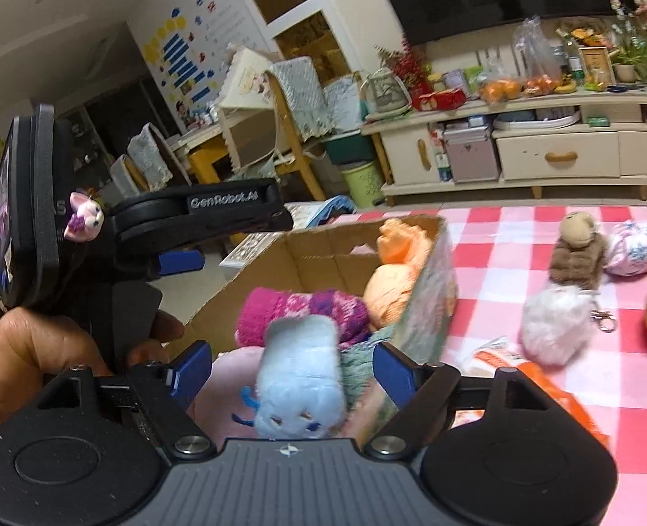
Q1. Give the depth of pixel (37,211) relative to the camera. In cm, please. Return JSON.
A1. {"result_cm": 8}

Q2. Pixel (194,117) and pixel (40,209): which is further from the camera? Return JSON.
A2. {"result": "pixel (194,117)"}

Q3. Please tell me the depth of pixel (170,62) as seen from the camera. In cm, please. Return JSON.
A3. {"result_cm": 220}

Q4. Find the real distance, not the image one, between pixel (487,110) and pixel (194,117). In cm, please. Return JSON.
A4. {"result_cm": 227}

